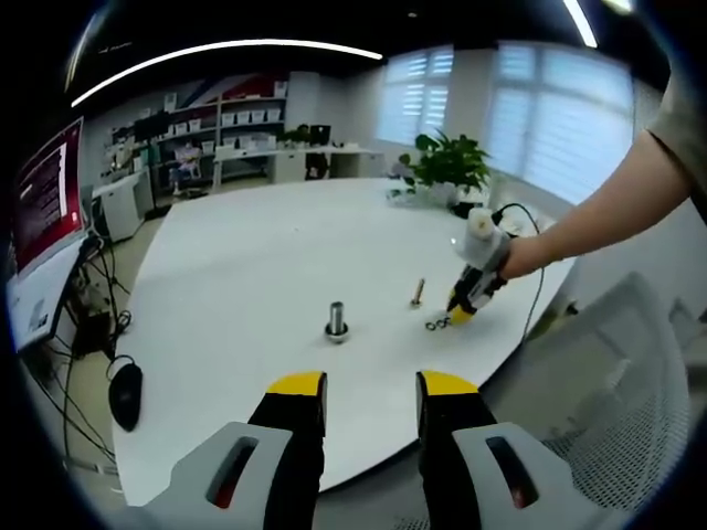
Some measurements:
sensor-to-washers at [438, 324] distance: 15.6 in
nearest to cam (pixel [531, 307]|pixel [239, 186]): pixel [531, 307]
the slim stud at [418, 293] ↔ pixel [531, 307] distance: 11.8 in
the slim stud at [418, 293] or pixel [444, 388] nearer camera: pixel [444, 388]
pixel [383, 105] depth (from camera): 135.1 in
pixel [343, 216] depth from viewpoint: 30.1 in
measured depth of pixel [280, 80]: 137.7 in
